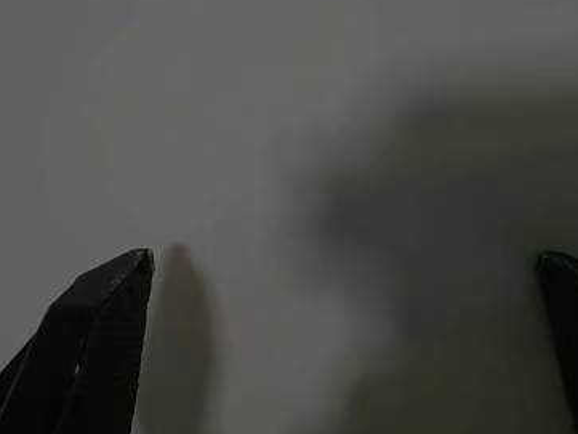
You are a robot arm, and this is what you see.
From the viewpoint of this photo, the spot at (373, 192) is 4 in away.
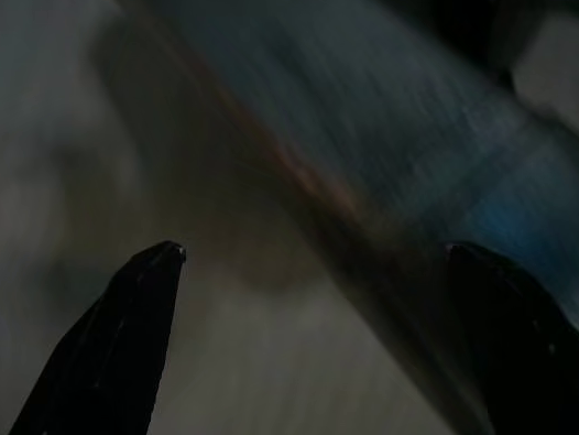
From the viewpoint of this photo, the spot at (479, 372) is 4 in away.
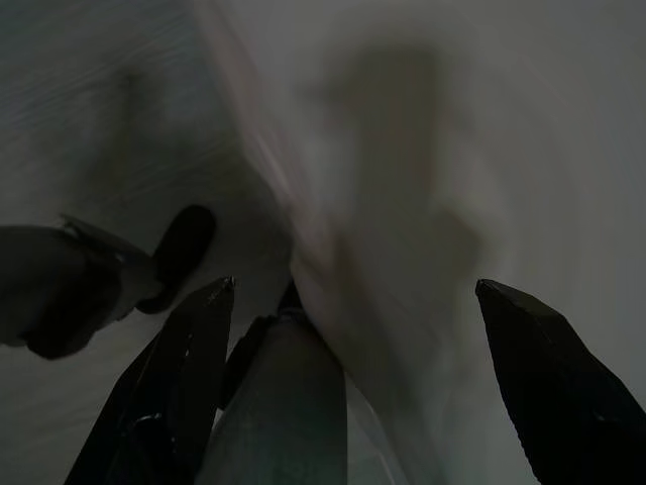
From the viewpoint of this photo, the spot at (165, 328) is 3 in away.
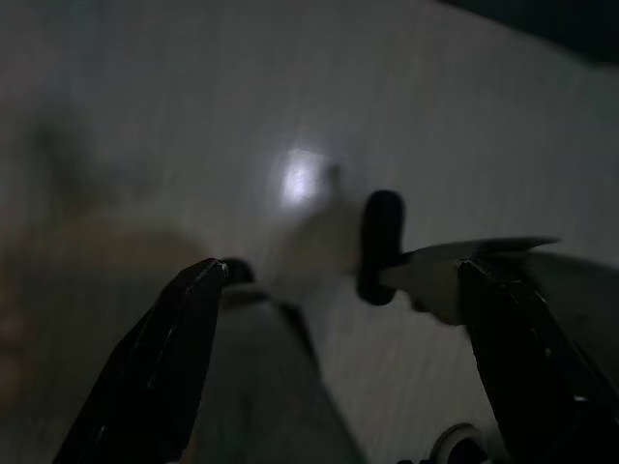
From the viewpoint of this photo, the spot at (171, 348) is 3 in away.
